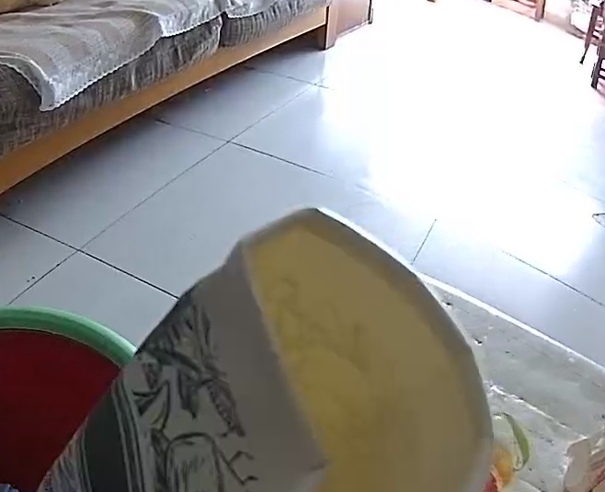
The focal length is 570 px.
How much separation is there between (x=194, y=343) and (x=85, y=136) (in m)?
1.23

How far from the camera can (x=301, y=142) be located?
5.208ft

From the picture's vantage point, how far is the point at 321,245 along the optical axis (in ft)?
0.27

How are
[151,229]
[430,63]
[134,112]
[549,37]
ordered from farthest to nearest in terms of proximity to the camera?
[549,37] > [430,63] > [134,112] > [151,229]

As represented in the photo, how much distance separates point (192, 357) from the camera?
82mm

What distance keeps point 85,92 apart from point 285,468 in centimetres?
115.6

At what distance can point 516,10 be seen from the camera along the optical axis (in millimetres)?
4288

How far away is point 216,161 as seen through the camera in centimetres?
143.1

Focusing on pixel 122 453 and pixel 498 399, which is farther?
pixel 498 399

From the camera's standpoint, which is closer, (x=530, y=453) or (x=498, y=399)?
(x=530, y=453)

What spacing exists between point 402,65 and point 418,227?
1.23 m

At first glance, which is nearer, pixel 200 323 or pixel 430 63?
pixel 200 323

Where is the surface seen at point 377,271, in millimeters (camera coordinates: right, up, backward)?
(11, -3, -79)

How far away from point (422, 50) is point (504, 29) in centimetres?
131.4

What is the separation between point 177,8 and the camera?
4.287 feet

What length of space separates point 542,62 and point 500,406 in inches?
122.87

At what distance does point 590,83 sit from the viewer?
2.89 metres

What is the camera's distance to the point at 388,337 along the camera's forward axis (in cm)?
7.5

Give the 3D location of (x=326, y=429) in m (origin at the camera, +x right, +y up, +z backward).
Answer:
(0.004, -0.024, -0.072)

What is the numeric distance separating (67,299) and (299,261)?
99.2cm

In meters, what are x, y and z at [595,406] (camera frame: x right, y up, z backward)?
(0.228, -0.104, -0.375)

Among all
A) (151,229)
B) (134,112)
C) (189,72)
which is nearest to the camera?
(151,229)

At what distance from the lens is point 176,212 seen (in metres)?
1.23
